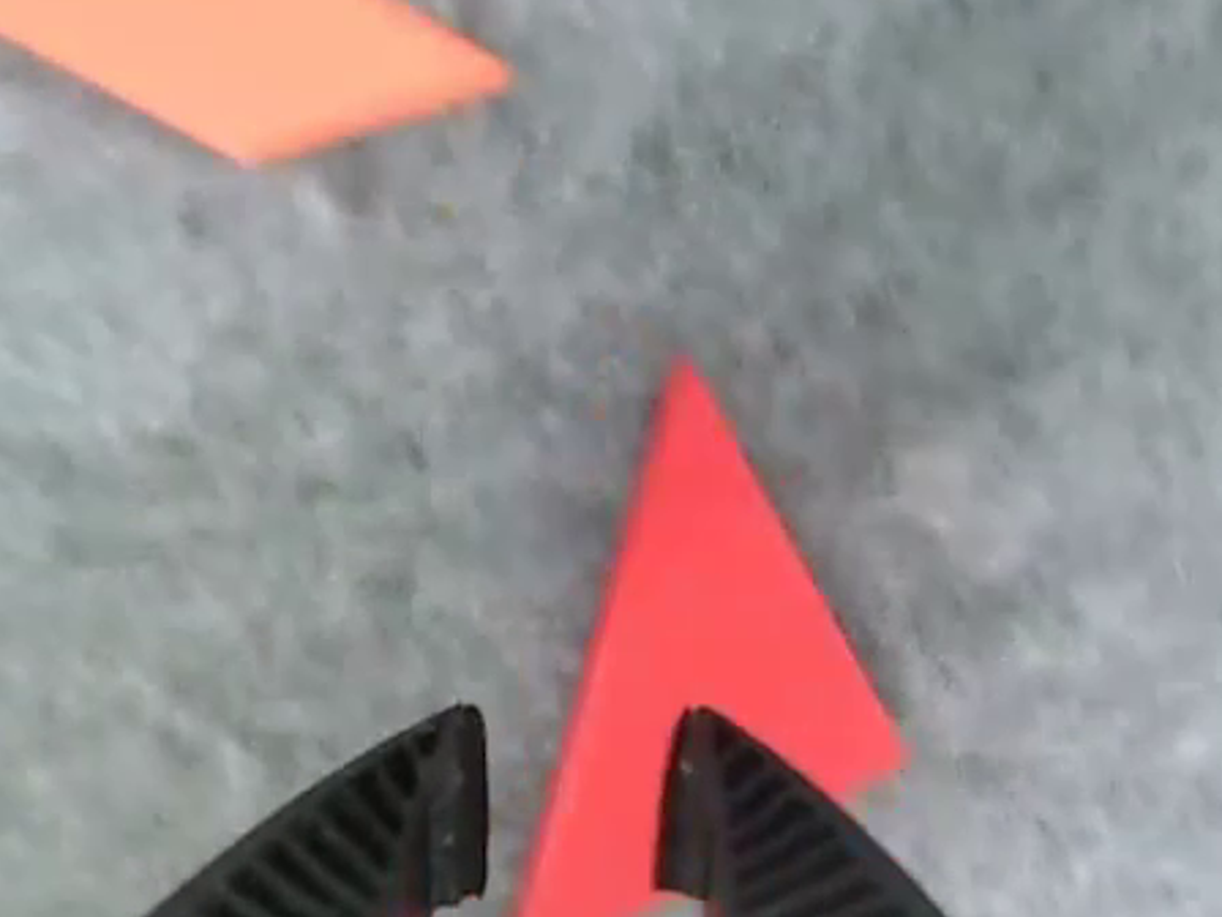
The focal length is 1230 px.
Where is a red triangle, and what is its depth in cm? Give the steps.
Position in the image: (713, 607)
Opposite edges: (586, 669), (904, 758)
Span in pixels = sqrt((904 - 586)^2 + (758 - 669)^2) = 330 px
True span ≈ 5.1 cm
Distance from the camera = focal length * true span / span in pixels = 1230 * 5.1 / 330 = 19.0 cm
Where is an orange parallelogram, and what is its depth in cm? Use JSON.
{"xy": [184, 20], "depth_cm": 14.4}
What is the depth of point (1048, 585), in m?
0.185
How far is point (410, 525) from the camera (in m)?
0.173
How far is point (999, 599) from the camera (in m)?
0.185
